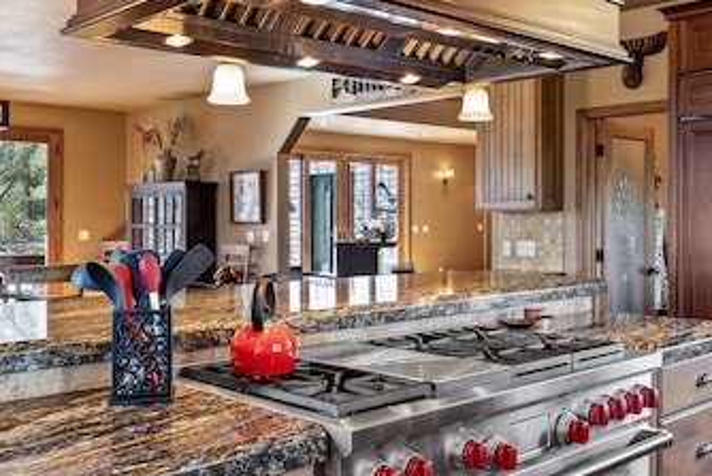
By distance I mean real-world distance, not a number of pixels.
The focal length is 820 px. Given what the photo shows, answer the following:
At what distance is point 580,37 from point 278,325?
1.09 meters

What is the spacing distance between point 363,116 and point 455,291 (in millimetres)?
5763

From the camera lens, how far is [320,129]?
10.7 metres

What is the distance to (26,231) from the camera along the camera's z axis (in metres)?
9.79

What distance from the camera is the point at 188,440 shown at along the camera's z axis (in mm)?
1452

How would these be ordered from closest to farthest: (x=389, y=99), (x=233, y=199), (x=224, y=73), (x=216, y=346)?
(x=216, y=346), (x=224, y=73), (x=389, y=99), (x=233, y=199)

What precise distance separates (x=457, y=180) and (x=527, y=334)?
10.5m

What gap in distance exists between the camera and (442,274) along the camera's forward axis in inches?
146

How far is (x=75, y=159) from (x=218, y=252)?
95.5 inches

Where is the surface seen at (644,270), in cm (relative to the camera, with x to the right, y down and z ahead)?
(212, 23, 603)

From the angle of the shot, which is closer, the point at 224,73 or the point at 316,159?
the point at 224,73

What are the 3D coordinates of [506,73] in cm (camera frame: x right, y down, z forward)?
(48, -52, 259)

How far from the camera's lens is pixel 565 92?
5457 millimetres

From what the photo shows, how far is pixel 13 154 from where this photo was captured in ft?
31.8

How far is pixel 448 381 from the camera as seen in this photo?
1.80 metres

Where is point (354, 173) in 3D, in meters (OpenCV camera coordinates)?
(-0.01, -0.90, 11.56)

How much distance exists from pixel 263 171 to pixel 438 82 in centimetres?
594

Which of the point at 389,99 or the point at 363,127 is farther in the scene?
the point at 363,127

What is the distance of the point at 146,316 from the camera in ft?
5.75

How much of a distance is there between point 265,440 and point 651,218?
5.31 m

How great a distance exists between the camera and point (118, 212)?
34.5ft

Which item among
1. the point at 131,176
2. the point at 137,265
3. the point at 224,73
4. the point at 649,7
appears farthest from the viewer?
the point at 131,176

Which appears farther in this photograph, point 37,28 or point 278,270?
point 278,270
